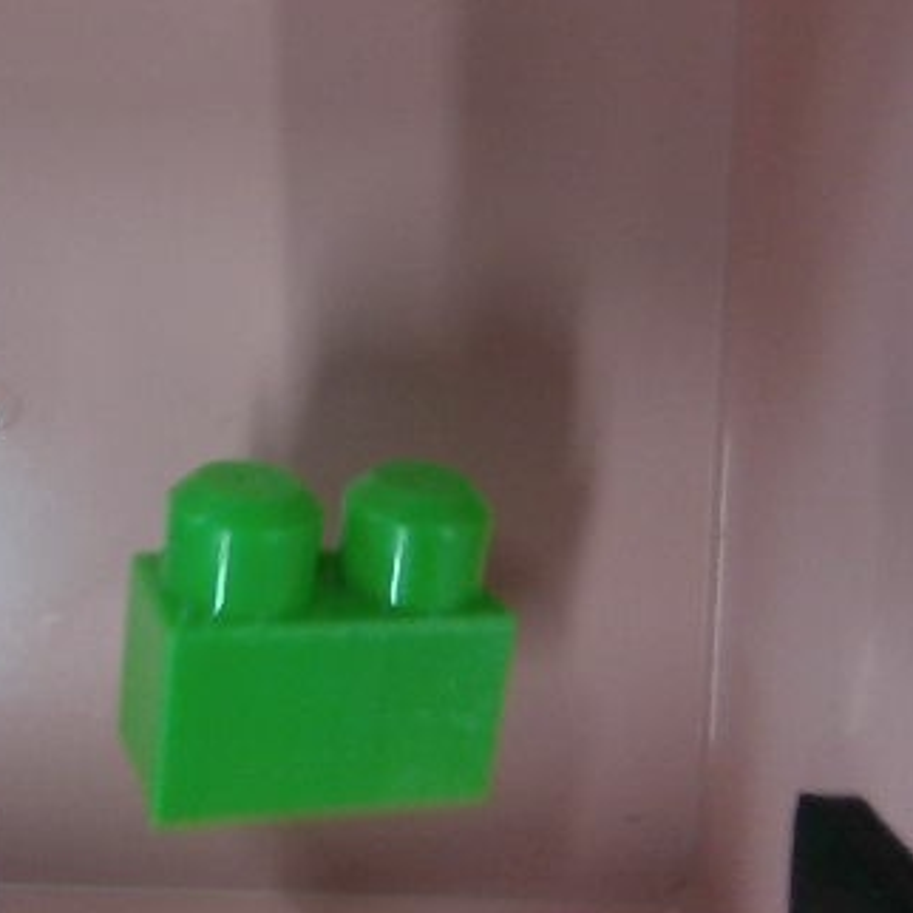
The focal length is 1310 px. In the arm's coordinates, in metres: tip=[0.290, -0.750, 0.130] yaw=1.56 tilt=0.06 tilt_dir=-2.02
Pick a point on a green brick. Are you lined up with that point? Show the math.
Green brick: pixel (299, 681)
Spot straight below the gripper: (379, 711)
Gap right in the picture ≈ -0.012 m
Gap up in the picture ≈ 0.006 m
Picture right, in the arm's axes = (cos(yaw), sin(yaw)) = (cos(1.56), sin(1.56)) = (0.011, 1.000)
Picture up, in the arm's axes = (-sin(yaw), cos(yaw)) = (-1.000, 0.011)
Move = gap right × picture right + gap up × picture up = -0.012 × (0.011, 1.000) + 0.006 × (-1.000, 0.011) = (-0.006, -0.012) m
Target = tip + move = (0.290, -0.750) + (-0.006, -0.012) = (0.284, -0.762) m
Length of the move = √((-0.006)² + (-0.012)²) = 0.013 m
Lined up (within 0.02 m)? 0.013 < 0.02, so yes
